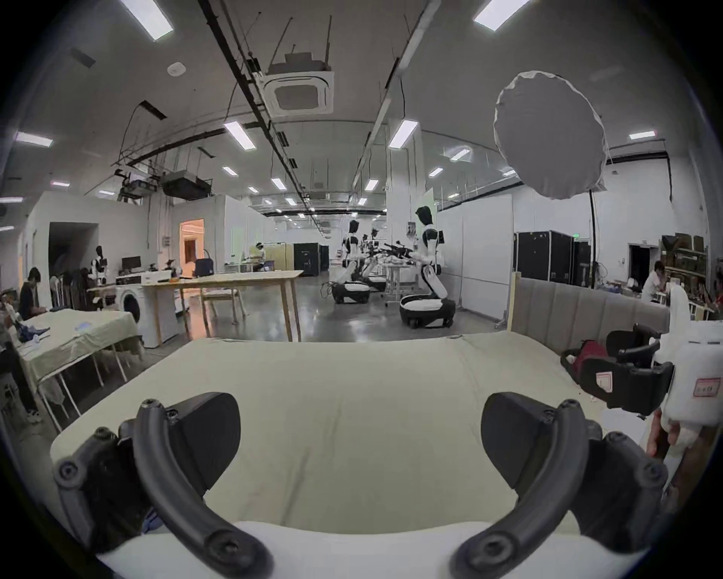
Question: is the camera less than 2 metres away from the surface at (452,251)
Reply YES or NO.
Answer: NO

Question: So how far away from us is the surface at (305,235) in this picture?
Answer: 7.87 metres

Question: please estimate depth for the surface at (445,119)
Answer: 4.60 metres

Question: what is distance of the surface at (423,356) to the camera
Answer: 0.93 metres

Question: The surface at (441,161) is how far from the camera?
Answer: 7.06 metres

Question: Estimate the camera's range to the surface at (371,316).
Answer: 3.14 metres

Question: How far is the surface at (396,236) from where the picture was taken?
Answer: 5.84 metres

